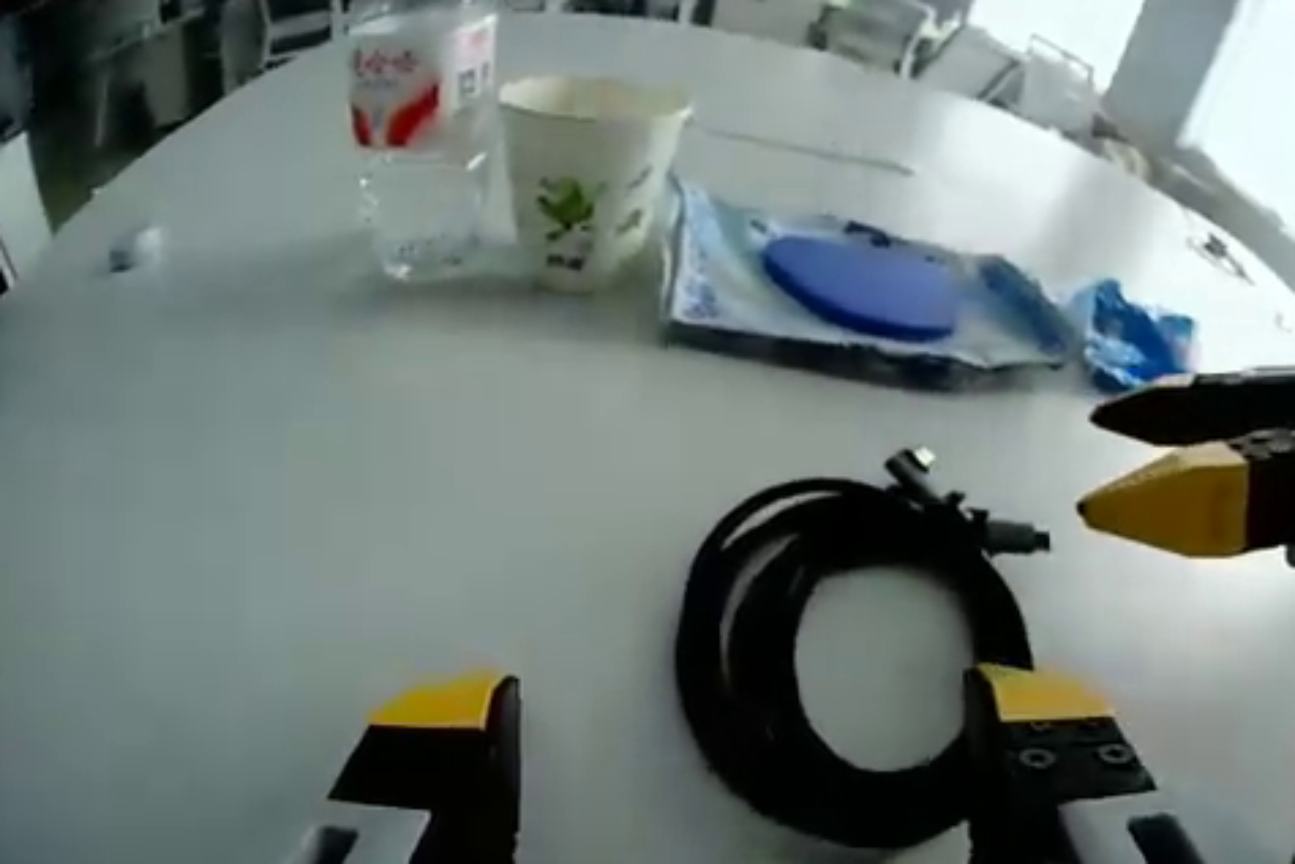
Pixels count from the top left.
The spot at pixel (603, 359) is zero centimetres above the tabletop.
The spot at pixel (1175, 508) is seven centimetres above the tabletop.
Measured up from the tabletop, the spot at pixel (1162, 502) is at seven centimetres.
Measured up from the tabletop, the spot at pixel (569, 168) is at six centimetres.
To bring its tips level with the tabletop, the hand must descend two centimetres.
